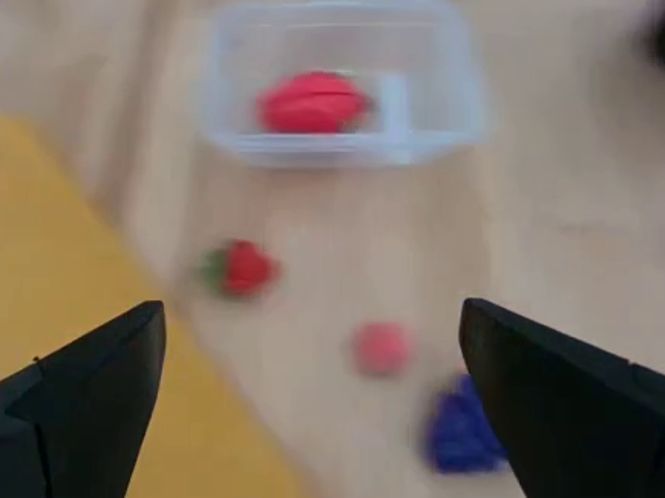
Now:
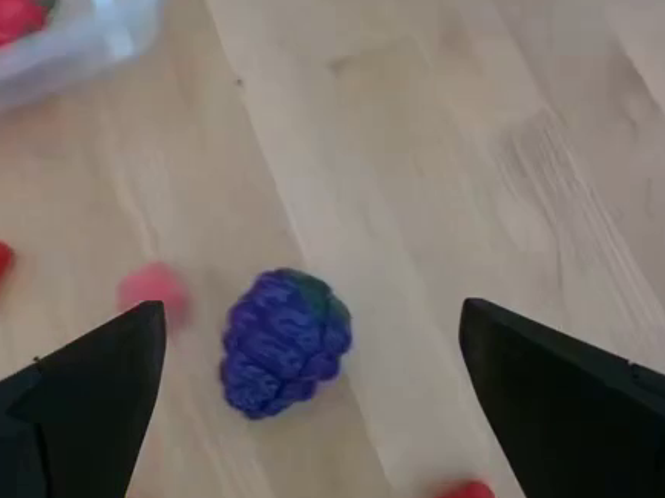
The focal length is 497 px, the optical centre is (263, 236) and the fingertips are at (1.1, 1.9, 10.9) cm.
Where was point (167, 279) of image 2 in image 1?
[400, 336]
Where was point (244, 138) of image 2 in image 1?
[479, 255]
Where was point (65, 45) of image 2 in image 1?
[363, 145]
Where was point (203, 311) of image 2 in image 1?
[415, 371]
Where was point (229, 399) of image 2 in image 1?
[425, 449]
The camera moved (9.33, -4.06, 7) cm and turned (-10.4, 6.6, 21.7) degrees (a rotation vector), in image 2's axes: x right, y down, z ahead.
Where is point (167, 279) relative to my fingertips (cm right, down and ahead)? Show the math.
In image 1: (400, 336)
Lens distortion: small
Corrected for the turn = (400, 336) rotated by (10.4, -6.6, -21.7) degrees = (349, 200)
Parallax in x = 349 - 167 = 182 px
Pixels from centre = 349 - 263 = 86 px
Depth = (focal length × move right - pixels from centre × move ahead) / parallax = (497 × 9.33 - 86 × 7) / 182 = (4637.01 - 602) / 182 = 4035.01 / 182 = 22.2 cm
Right of the camera = (x - centre x) × depth / focal length = (167 - 263) × 22.2 / 497 = -4.3 cm
Down from the camera = (y - centre y) × depth / focal length = (279 - 236) × 22.2 / 497 = 1.9 cm
From the fingertips = (right, down, depth) - fingertips = (-4.3, 1.9, 22.2) - (1.1, 1.9, 10.9) = (-5.4, 0.0, 11.3) cm
Is that point where the fingertips would close? no
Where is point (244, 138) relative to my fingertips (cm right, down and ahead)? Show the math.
In image 1: (479, 255)
Lens distortion: small
Corrected for the turn = (479, 255) rotated by (10.4, -6.6, -21.7) degrees = (394, 98)
Parallax in x = 394 - 244 = 150 px
Pixels from centre = 394 - 263 = 131 px
Depth = (focal length × move right - pixels from centre × move ahead) / parallax = (497 × 9.33 - 131 × 7) / 150 = (4637.01 - 917) / 150 = 3720.01 / 150 = 24.8 cm
Right of the camera = (x - centre x) × depth / focal length = (244 - 263) × 24.8 / 497 = -0.9 cm
Down from the camera = (y - centre y) × depth / focal length = (138 - 236) × 24.8 / 497 = -4.9 cm
From the fingertips = (right, down, depth) - fingertips = (-0.9, -4.9, 24.8) - (1.1, 1.9, 10.9) = (-2.0, -6.8, 13.9) cm
Is that point where the fingertips would close? no
